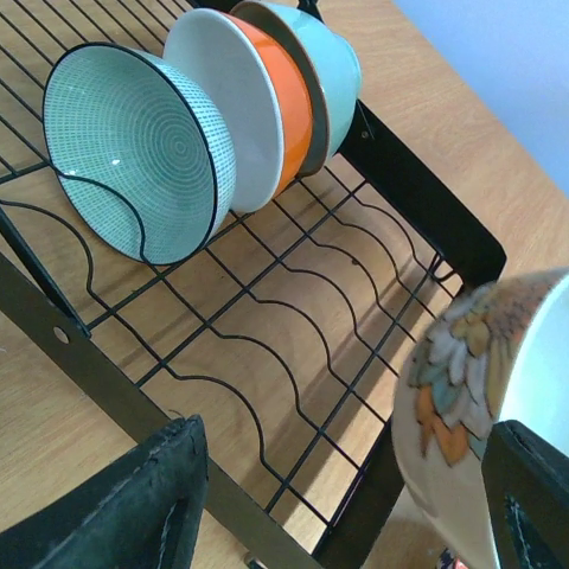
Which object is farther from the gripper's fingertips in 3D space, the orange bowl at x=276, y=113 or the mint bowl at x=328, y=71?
The mint bowl
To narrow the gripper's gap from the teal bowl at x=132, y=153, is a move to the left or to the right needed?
Left
